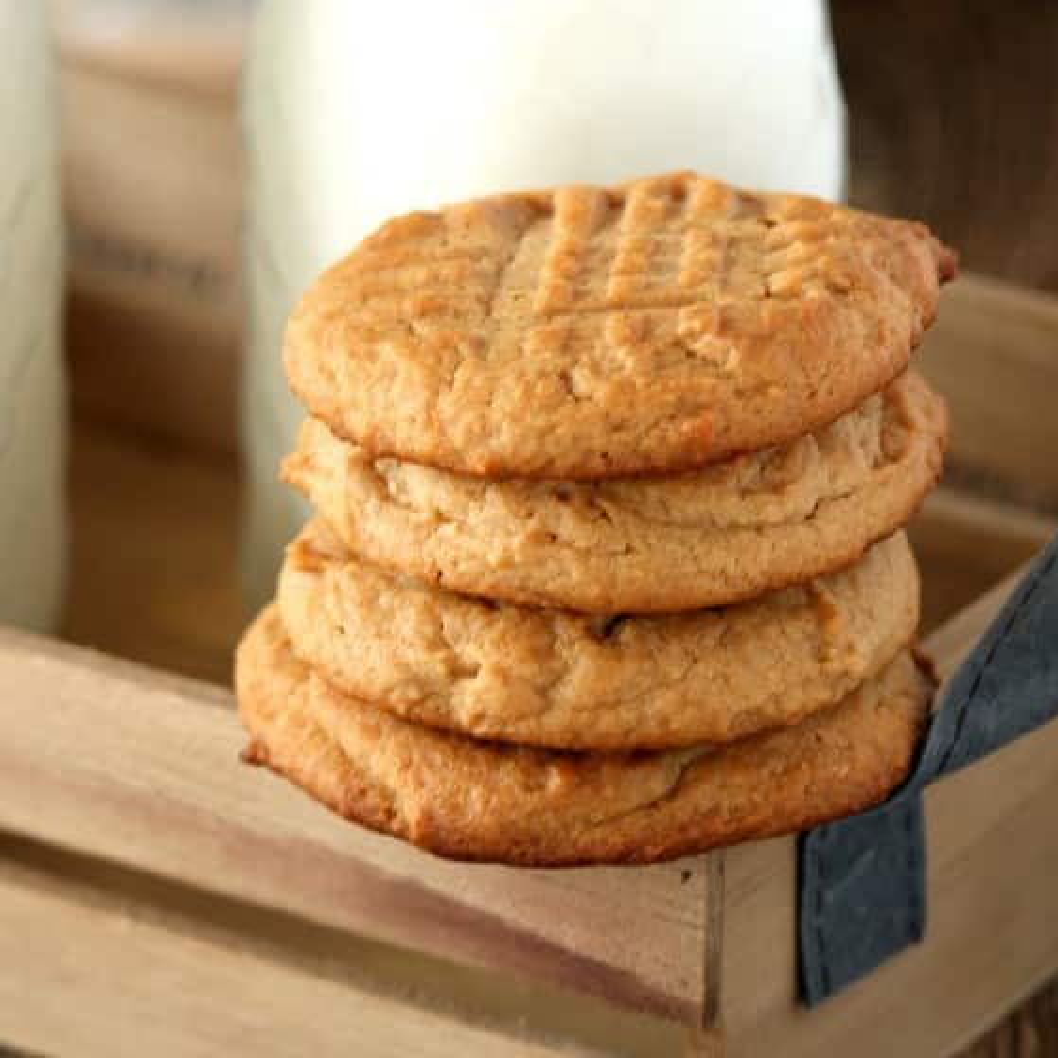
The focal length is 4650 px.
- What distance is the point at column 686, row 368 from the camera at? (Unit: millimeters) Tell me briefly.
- Roughly 427 millimeters from the viewpoint.
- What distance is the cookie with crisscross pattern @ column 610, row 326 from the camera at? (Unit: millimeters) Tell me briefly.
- Roughly 434 millimeters from the viewpoint.
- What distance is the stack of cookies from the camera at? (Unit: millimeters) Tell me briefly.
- Roughly 425 millimeters from the viewpoint.
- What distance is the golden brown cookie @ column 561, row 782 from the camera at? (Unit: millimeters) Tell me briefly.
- Roughly 426 millimeters from the viewpoint.
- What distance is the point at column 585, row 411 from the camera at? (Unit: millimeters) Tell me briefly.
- Roughly 423 millimeters from the viewpoint.
